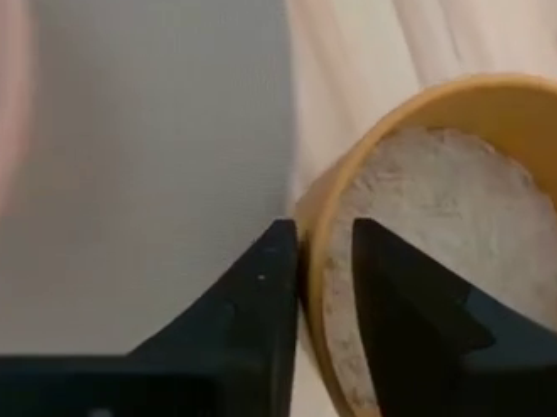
### Check the wrist cam and decide if the hand goes up or down to aim at the small orange cup at (519, 243).
Down

### Relative to my fingertips, how far to the side is the small orange cup at (519, 243)? [inches]
Right 1.8 inches

